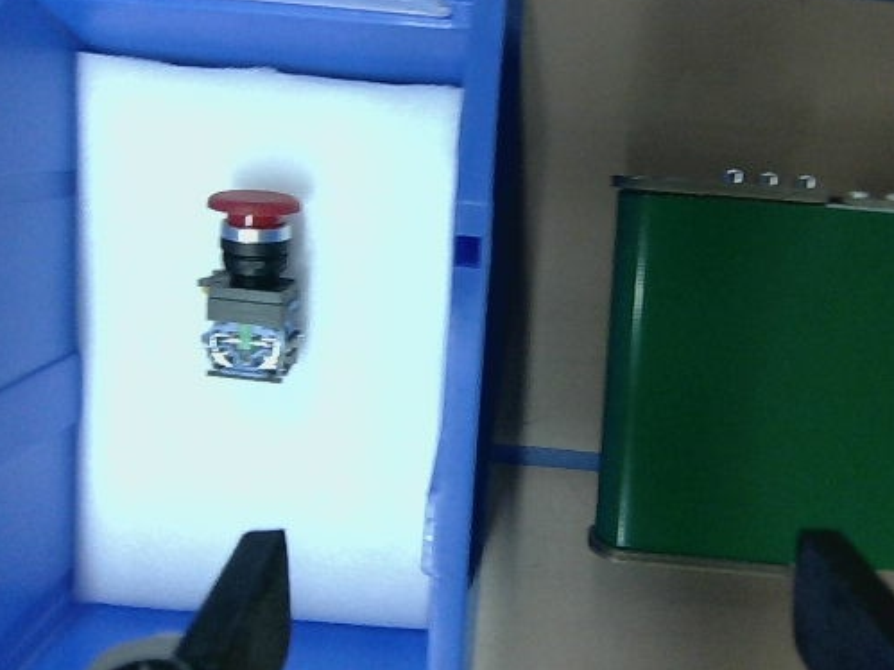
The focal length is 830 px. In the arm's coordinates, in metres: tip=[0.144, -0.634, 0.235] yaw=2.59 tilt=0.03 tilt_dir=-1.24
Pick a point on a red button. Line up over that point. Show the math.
Red button: at (251, 208)
Going straight down, the gripper lands at: (525, 322)
Offset right in the picture ≈ -0.119 m
Offset up in the picture ≈ 0.057 m
Picture right, in the arm's axes = (cos(yaw), sin(yaw)) = (cos(2.59), sin(2.59)) = (-0.852, 0.524)
Picture up, in the arm's axes = (-sin(yaw), cos(yaw)) = (-0.524, -0.852)
Move = offset right × picture right + offset up × picture up = -0.119 × (-0.852, 0.524) + 0.057 × (-0.524, -0.852) = (0.072, -0.111) m
Target = tip + move = (0.144, -0.634) + (0.072, -0.111) = (0.216, -0.745) m
Length of the move = √(0.072² + (-0.111)²) = 0.132 m
Lined up before moving (within 0.02 m)? 0.132 ≥ 0.02, so no
